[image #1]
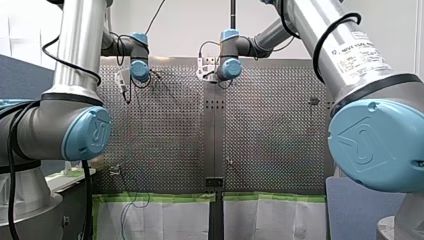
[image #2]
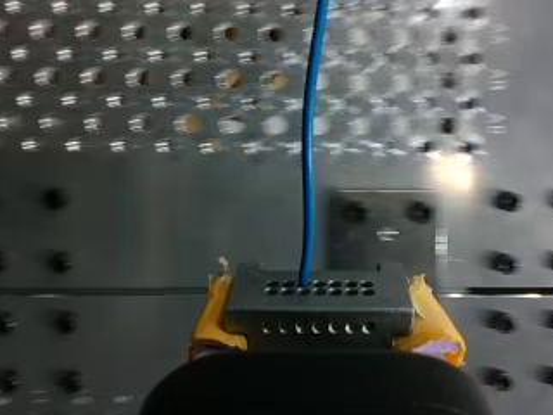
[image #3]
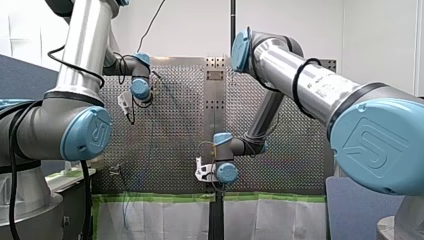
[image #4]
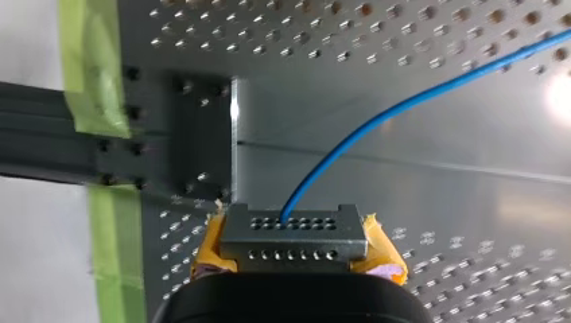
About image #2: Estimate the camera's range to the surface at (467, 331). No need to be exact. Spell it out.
Twenty-five centimetres.
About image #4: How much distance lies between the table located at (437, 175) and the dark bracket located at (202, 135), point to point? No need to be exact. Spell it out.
Seventeen centimetres.
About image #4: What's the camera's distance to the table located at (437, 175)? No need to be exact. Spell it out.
Twenty-eight centimetres.
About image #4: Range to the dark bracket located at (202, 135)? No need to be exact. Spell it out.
Thirty-one centimetres.
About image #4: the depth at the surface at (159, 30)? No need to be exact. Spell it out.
Thirty centimetres.
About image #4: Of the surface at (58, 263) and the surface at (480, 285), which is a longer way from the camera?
The surface at (58, 263).
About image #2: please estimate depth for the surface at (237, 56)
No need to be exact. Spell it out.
Twenty-four centimetres.
